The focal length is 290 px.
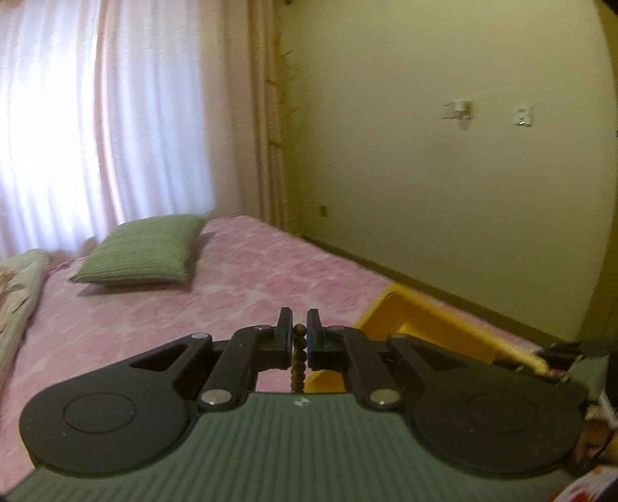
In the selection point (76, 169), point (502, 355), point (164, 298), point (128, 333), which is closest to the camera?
point (502, 355)

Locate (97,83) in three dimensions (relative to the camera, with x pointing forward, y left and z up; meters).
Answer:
(1.174, 1.199, 0.948)

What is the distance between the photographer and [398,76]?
1.297 metres

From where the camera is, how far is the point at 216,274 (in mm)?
836

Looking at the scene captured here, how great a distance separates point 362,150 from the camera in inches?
66.18

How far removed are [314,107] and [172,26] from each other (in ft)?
3.848

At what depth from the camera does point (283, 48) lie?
71.33 inches

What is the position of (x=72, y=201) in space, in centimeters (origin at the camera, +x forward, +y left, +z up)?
(130.9, 137.0, 25.5)

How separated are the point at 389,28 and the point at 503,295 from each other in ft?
5.037

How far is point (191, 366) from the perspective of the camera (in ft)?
0.239

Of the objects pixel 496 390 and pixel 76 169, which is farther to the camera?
pixel 76 169

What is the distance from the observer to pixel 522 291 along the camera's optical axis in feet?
3.535

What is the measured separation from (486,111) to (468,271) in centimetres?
80.5

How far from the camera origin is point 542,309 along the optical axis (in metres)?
0.992

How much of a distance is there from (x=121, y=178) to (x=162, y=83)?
64.3 centimetres

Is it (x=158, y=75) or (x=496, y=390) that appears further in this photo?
(x=158, y=75)

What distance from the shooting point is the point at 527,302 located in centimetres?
105.9

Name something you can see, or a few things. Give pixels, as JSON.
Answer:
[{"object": "brown bead necklace", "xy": [298, 359]}]
